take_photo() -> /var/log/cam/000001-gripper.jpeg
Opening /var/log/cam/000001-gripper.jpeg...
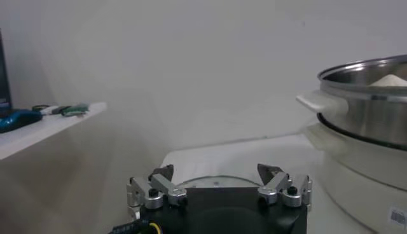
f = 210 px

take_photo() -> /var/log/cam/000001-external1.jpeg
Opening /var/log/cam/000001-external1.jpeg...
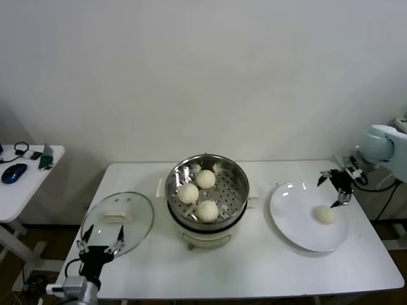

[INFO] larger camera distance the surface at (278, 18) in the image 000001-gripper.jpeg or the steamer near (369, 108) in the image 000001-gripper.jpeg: the surface at (278, 18) in the image 000001-gripper.jpeg
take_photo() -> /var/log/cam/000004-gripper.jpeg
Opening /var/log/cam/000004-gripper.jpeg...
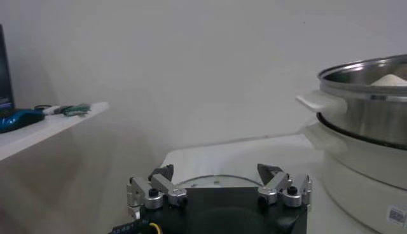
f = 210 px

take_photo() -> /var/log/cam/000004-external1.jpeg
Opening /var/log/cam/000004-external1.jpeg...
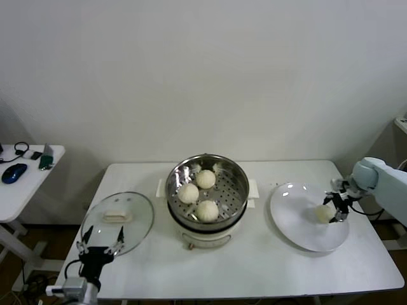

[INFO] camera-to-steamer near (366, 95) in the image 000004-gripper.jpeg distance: 10.0 inches
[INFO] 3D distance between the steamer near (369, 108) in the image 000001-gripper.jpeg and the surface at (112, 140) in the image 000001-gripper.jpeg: 27.2 inches
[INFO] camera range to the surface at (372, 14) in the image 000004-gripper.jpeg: 21.5 inches
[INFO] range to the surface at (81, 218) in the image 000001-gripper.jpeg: 31.8 inches
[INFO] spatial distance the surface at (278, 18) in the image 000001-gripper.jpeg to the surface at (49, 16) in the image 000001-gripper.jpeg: 25.7 inches
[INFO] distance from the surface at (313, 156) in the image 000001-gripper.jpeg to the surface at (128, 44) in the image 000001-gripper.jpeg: 23.3 inches
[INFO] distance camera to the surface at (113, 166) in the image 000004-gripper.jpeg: 29.3 inches
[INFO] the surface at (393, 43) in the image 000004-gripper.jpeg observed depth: 22.3 inches
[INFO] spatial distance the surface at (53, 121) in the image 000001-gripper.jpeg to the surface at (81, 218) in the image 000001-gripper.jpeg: 22.2 inches
